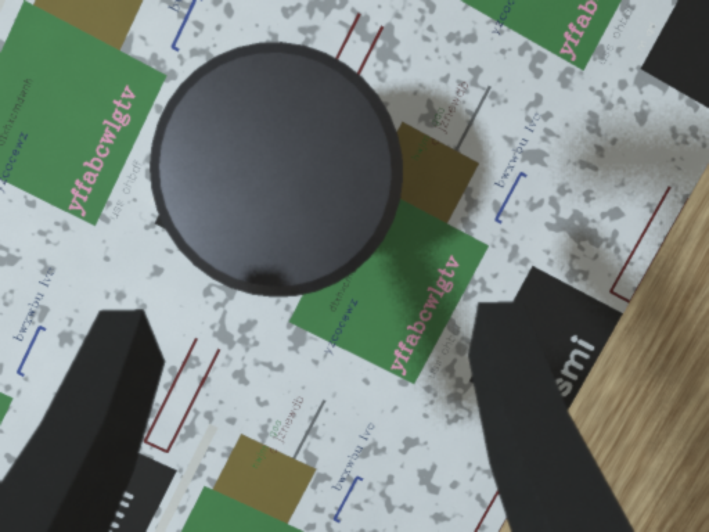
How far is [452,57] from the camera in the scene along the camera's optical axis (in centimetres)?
26.7

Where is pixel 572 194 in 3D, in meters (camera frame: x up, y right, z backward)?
(0.035, 0.107, -0.277)

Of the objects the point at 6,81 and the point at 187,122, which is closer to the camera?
the point at 187,122

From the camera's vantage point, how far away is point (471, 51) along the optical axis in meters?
0.267

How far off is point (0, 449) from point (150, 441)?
73 mm

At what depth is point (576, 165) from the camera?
275 millimetres

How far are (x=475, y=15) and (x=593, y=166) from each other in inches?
3.63

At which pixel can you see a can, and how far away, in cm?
(276, 169), 16.1 cm

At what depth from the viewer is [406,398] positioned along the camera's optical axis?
285 mm

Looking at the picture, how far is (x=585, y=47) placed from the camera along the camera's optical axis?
26.9 centimetres

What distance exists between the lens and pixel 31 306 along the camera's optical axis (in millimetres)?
271

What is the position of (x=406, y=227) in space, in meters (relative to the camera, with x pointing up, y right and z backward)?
(0.019, 0.025, -0.275)

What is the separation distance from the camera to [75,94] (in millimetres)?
261

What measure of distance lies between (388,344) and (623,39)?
186mm

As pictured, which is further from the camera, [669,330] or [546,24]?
[669,330]

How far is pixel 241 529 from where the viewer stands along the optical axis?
0.288 meters

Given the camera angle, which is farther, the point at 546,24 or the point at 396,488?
the point at 396,488

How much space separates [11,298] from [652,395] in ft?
3.451
